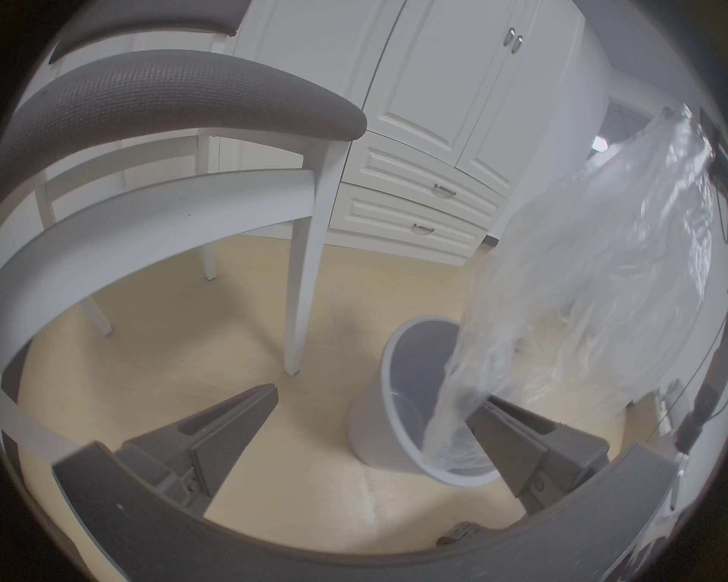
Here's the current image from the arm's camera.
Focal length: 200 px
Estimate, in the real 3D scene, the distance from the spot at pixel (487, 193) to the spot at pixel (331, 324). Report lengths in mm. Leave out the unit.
854
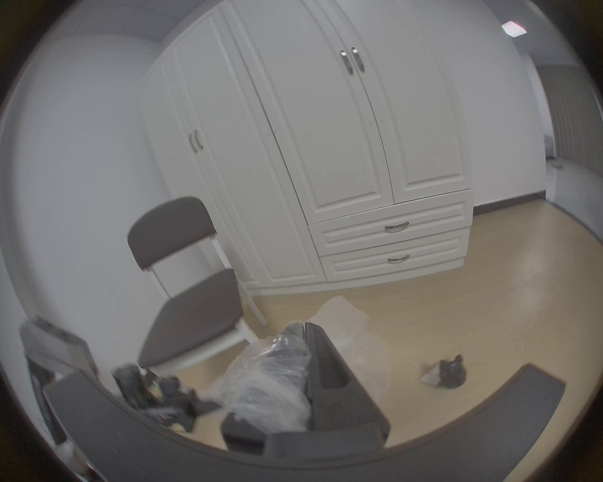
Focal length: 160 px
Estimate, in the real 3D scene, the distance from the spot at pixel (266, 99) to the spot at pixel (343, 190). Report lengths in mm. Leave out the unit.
498
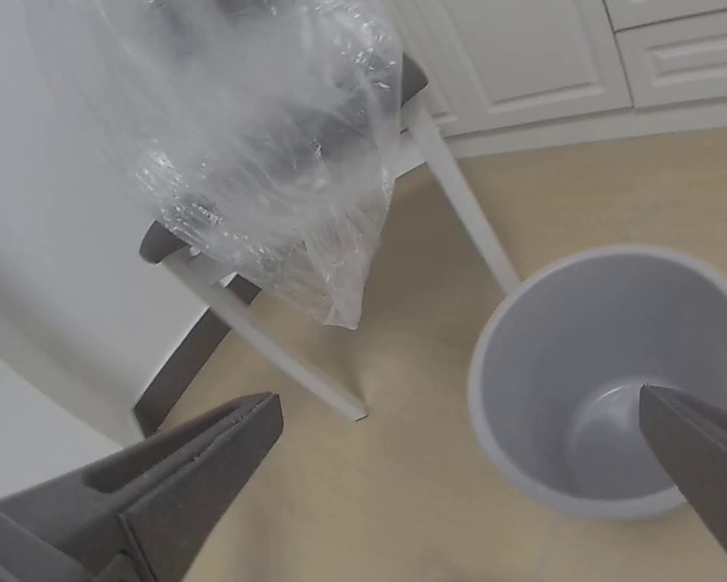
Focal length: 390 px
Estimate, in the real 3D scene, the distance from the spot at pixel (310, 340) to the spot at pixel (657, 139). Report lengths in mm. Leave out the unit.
902
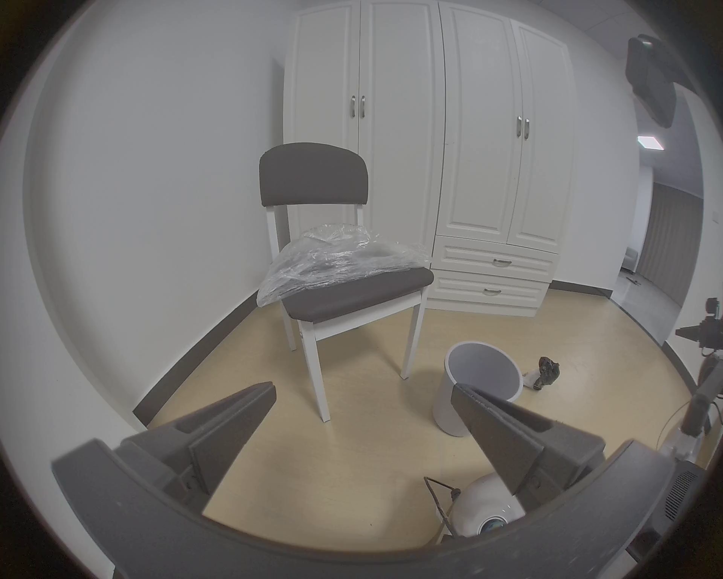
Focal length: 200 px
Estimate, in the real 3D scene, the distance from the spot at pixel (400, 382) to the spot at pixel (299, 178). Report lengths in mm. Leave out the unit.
794
